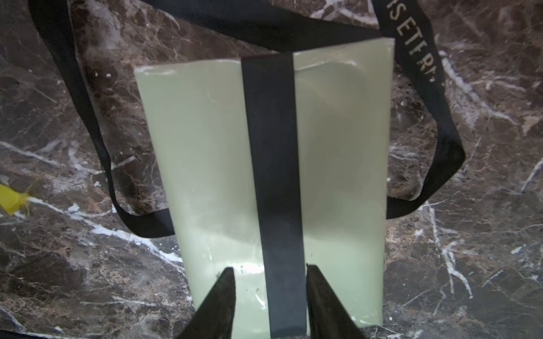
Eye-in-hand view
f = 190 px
* **shift to point the gripper at the olive green box near x=200, y=147:** Left by 4 centimeters, up by 5 centimeters
* **end effector centering move for the black ribbon near x=268, y=147:** Left by 0 centimeters, up by 5 centimeters
* **fingers to the black ribbon near x=268, y=147 forward along the gripper's axis:** 3 centimeters
